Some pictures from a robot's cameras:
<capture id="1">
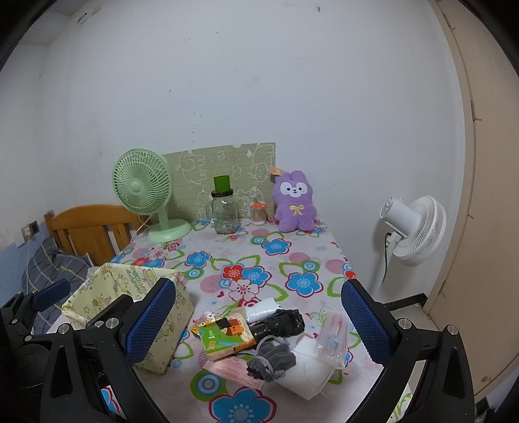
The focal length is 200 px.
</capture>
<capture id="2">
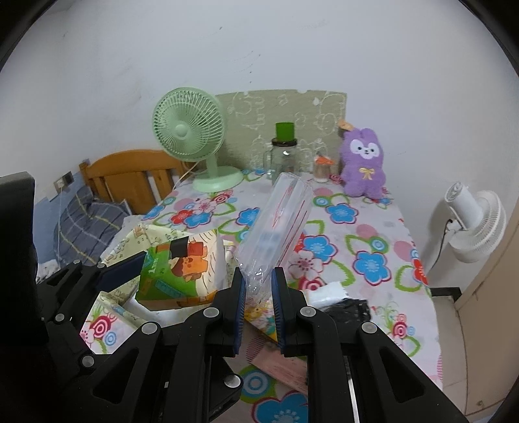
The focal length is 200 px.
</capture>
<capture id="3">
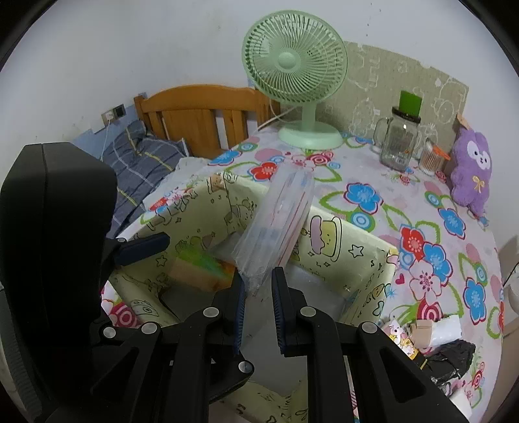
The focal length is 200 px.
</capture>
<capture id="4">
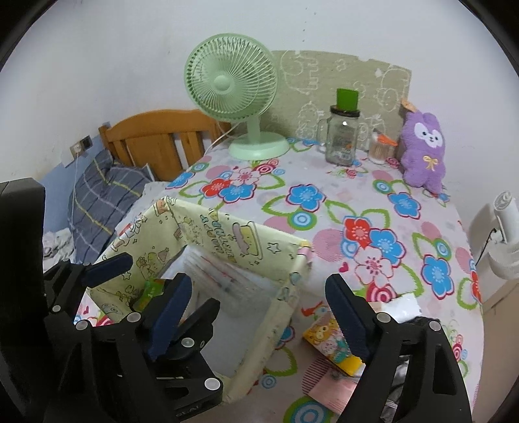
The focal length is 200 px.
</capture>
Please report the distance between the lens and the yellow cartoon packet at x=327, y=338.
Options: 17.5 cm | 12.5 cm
17.5 cm
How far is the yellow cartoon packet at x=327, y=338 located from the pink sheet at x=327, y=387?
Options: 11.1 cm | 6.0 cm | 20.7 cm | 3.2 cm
6.0 cm
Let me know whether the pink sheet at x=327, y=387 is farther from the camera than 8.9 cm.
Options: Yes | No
Yes
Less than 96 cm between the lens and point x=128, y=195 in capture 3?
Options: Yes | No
Yes
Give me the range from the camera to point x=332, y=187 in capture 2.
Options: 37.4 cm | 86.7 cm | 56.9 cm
56.9 cm
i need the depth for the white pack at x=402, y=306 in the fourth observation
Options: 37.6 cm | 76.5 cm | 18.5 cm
18.5 cm
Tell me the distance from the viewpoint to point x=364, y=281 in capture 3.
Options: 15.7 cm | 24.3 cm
15.7 cm
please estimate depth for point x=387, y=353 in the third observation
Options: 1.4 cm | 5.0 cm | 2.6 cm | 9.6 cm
5.0 cm
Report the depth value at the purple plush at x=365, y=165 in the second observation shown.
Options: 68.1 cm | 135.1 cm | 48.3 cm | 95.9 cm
48.3 cm
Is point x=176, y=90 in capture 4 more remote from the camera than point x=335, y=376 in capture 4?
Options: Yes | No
Yes
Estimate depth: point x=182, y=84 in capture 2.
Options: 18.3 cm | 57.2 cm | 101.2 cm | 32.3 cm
57.2 cm
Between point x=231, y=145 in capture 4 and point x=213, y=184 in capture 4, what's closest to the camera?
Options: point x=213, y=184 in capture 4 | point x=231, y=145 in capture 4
point x=213, y=184 in capture 4
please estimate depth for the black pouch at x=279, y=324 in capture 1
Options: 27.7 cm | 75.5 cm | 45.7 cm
27.7 cm
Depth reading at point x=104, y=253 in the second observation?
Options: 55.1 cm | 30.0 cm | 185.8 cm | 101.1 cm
55.1 cm
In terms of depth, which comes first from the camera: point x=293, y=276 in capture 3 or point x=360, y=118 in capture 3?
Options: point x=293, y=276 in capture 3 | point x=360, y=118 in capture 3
point x=293, y=276 in capture 3
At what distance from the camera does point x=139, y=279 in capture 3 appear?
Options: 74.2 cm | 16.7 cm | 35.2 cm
16.7 cm
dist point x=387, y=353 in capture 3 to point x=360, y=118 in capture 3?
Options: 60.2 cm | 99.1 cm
60.2 cm
